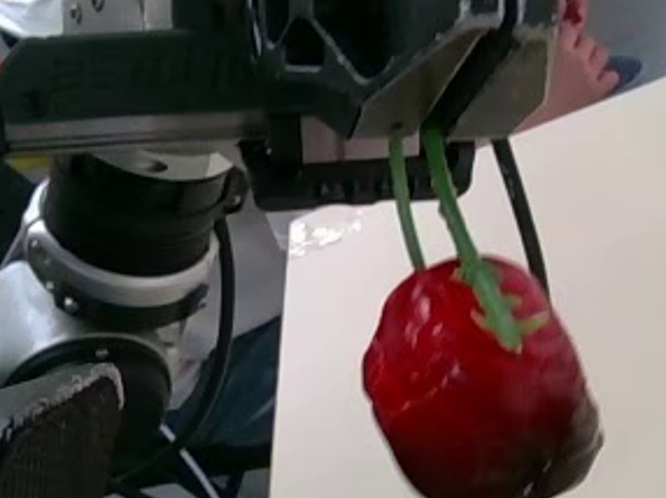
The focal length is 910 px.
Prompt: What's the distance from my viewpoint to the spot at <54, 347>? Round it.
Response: Depth: 31 cm.

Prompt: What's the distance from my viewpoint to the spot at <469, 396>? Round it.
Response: Depth: 9 cm.

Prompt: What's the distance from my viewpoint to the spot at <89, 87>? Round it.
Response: Depth: 16 cm.

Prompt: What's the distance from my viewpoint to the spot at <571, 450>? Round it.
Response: Depth: 10 cm.

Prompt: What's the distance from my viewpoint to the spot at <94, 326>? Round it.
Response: Depth: 32 cm.

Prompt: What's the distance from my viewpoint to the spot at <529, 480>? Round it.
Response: Depth: 9 cm.

